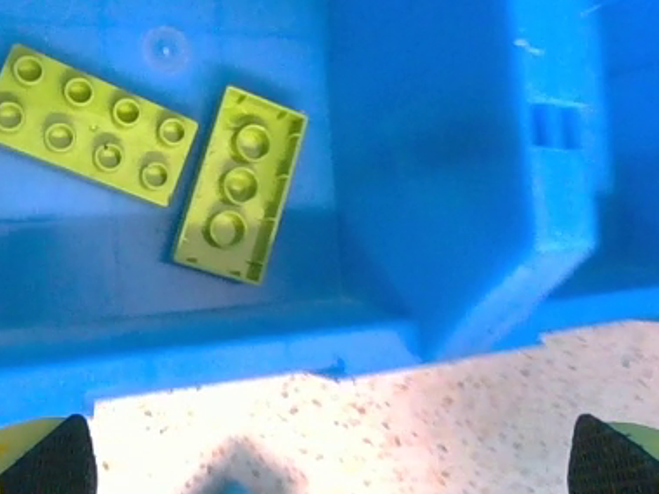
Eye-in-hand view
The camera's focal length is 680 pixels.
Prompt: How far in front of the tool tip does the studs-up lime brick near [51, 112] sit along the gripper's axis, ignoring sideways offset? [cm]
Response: 13.6 cm more.

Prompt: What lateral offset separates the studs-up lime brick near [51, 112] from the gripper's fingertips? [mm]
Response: Should be 91 mm left.

